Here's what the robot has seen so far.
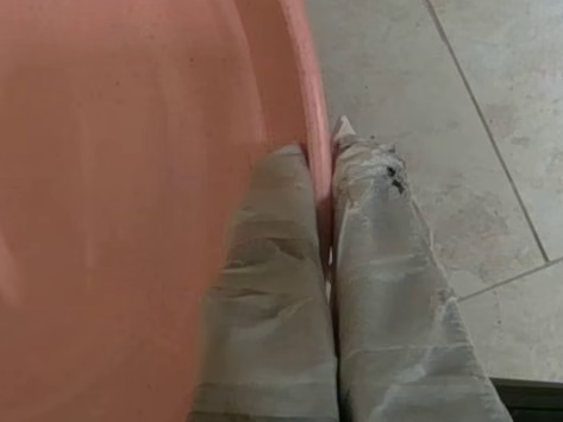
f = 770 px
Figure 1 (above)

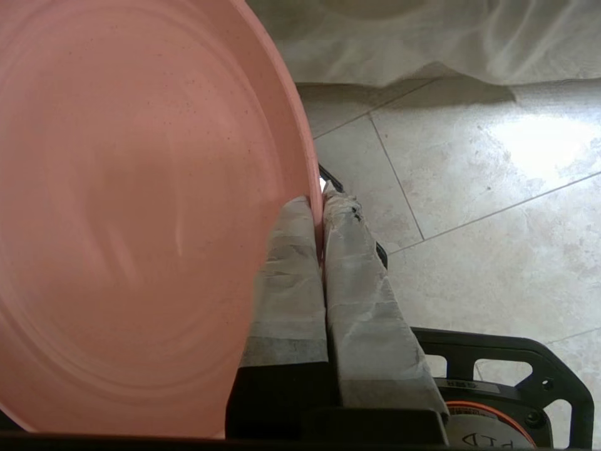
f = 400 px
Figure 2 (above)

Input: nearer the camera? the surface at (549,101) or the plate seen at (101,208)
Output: The plate seen at (101,208)
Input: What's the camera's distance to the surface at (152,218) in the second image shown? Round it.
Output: 7 in
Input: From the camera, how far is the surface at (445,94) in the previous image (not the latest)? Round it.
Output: 27 in
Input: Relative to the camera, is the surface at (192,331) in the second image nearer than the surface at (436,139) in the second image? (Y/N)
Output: Y
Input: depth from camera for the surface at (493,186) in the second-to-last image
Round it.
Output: 27 in
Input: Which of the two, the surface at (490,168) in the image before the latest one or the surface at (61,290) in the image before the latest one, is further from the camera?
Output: The surface at (490,168) in the image before the latest one
